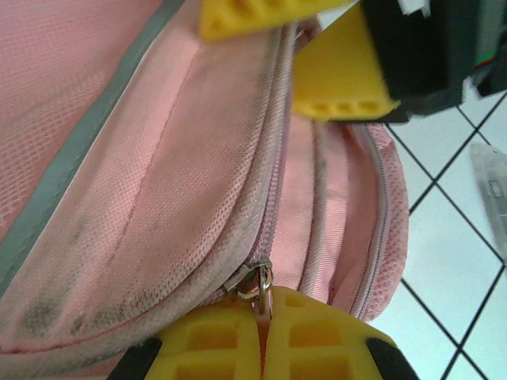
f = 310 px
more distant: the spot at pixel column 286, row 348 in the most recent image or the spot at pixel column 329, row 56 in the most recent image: The spot at pixel column 329, row 56 in the most recent image.
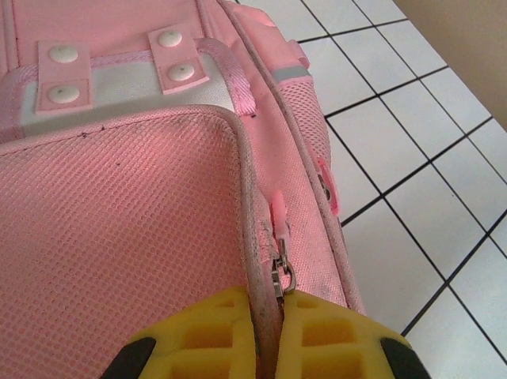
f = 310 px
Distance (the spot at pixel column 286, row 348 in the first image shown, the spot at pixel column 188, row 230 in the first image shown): 3.4 cm.
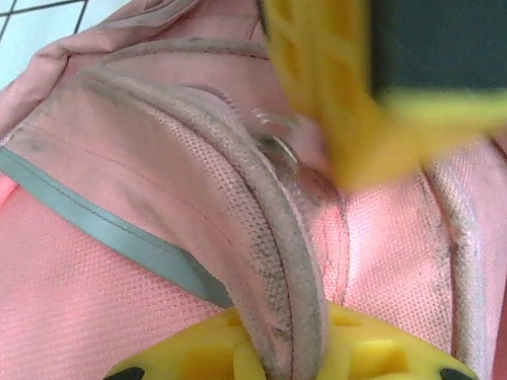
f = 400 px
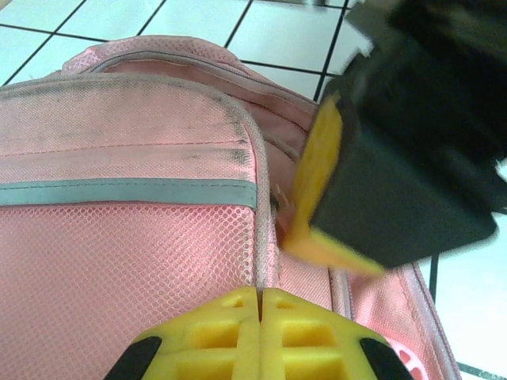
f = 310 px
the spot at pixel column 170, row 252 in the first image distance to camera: 7.3 cm.
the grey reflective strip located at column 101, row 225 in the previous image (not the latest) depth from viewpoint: 13.0 cm.
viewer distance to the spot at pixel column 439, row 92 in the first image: 11.5 cm.
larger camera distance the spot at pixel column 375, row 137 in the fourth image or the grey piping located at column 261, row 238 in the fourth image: The grey piping located at column 261, row 238 in the fourth image.
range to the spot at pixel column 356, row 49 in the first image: 13.2 cm.
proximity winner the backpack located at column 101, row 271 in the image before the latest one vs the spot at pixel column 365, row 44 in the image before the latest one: The spot at pixel column 365, row 44 in the image before the latest one.
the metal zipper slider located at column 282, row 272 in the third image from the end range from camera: 9.2 cm.
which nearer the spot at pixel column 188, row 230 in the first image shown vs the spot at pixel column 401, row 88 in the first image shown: The spot at pixel column 188, row 230 in the first image shown.
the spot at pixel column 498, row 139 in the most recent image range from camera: 8.1 cm.
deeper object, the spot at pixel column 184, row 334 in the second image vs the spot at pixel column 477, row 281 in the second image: The spot at pixel column 477, row 281 in the second image.
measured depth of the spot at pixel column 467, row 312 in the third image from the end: 28.9 cm.
